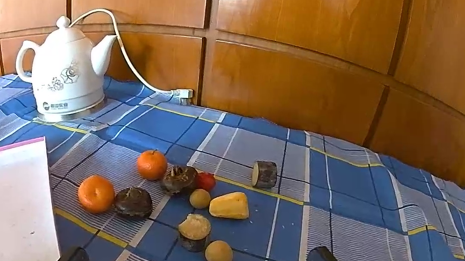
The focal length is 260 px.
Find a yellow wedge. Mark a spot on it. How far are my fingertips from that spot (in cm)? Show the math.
Where the fingertips would meet: pixel (199, 242), depth ≈ 12.9 cm
Yellow wedge: pixel (229, 205), depth ≈ 29.2 cm
Forward = object depth - fingertip depth = 29.2 - 12.9 = 16.3 cm
Right of the fingertips ≈ 3.5 cm
Down from the fingertips ≈ 0.4 cm
Distance = √(forward² + right² + down²) = √(16.3² + 3.5² + 0.4²) = 16.7 cm
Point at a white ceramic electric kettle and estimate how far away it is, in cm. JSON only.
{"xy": [67, 80], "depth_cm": 41.9}
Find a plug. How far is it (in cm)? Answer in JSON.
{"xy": [184, 93], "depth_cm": 54.9}
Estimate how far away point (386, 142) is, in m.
0.478
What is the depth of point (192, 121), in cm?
49.0
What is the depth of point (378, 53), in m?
0.392
